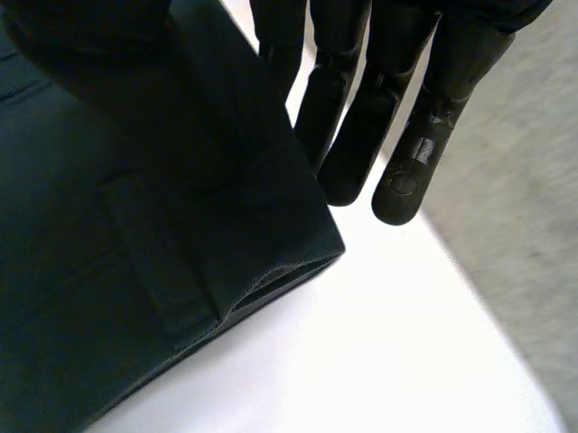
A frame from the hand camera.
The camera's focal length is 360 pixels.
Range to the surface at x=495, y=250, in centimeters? I'd estimate 55.0cm.
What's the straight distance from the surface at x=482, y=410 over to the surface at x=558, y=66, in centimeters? Best guess: 47.0cm.
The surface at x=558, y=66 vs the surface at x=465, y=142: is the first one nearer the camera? yes
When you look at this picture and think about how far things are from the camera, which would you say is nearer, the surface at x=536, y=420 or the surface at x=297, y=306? Looks like the surface at x=297, y=306.
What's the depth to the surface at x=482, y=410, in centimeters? The depth is 47.6cm.
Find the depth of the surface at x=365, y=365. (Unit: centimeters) I'd estimate 42.2cm.
